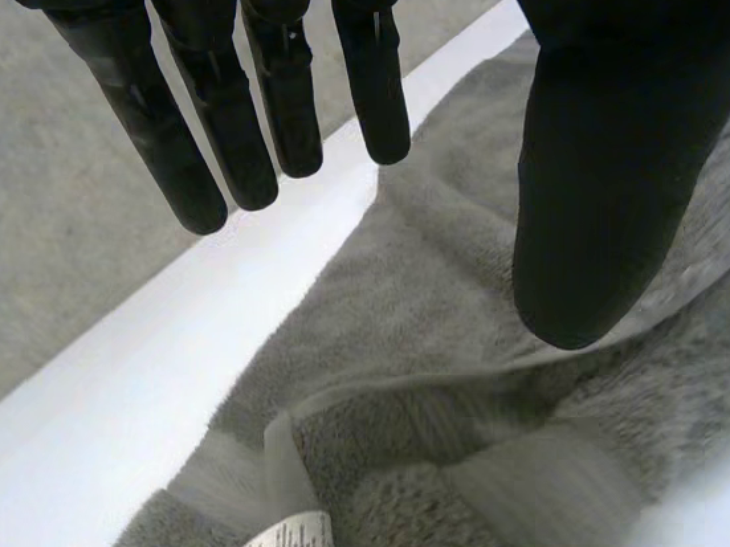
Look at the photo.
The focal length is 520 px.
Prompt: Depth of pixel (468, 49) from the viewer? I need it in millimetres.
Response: approx. 735 mm

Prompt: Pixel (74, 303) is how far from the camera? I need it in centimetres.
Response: approx. 60.0 cm

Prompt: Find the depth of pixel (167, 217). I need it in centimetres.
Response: approx. 63.9 cm

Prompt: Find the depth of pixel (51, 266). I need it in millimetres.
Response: approx. 580 mm

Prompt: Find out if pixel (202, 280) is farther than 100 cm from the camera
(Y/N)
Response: N

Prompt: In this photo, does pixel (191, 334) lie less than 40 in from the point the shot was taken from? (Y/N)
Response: Y

